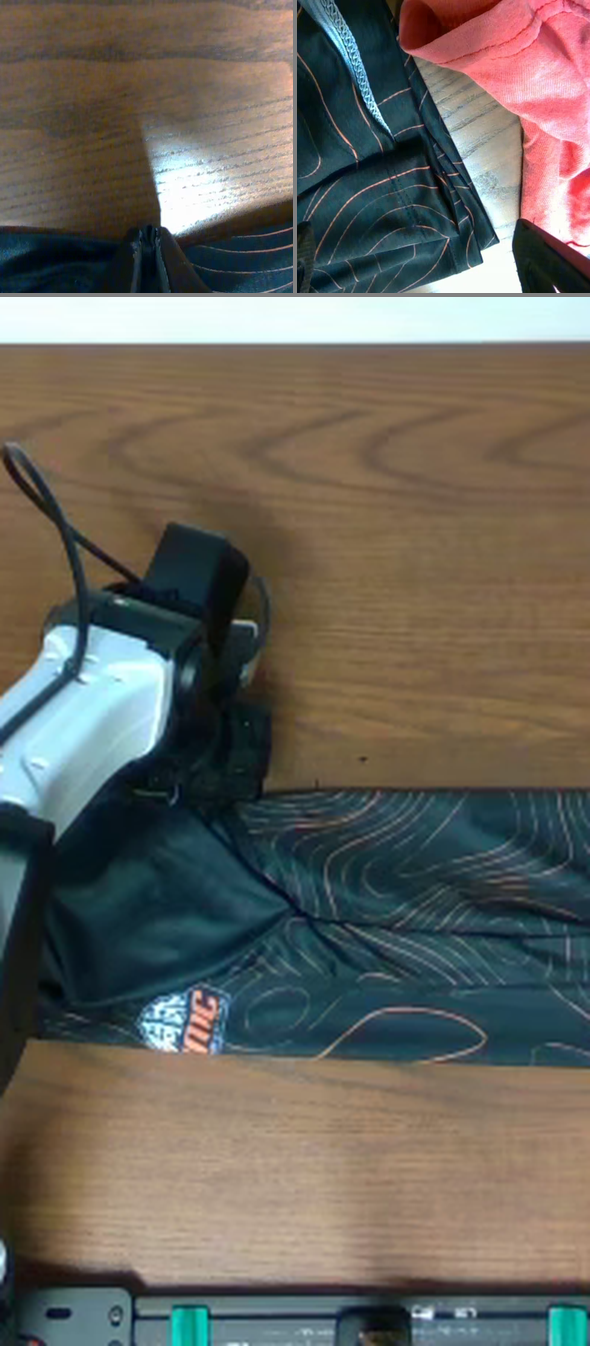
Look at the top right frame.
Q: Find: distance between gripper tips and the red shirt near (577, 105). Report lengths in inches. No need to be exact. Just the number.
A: 3
